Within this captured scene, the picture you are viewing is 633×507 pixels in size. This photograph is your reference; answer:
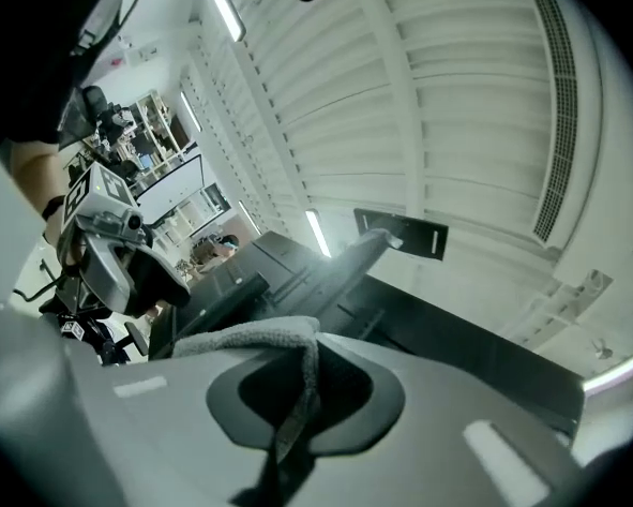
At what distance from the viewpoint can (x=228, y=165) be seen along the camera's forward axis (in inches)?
154.51

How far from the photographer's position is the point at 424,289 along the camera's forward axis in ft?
6.037

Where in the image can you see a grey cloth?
(253, 338)

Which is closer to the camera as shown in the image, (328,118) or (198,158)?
(198,158)

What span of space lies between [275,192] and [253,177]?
693 mm

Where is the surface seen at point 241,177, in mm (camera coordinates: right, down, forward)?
(-2090, -2129, 4002)

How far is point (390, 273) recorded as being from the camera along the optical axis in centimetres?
214.7

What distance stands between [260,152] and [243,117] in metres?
0.721

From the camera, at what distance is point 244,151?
113.69 inches

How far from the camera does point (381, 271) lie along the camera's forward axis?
2.257 meters

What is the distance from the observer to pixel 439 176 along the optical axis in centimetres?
102.5

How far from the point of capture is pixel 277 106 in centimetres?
160.3

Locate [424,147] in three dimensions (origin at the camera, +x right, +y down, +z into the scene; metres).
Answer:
(0.829, -0.804, 0.966)

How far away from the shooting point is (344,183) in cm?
181.7

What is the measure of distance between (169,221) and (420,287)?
16.788 feet

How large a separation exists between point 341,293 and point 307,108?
6.529ft

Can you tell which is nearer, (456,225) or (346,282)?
(346,282)

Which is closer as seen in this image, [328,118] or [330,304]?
[330,304]
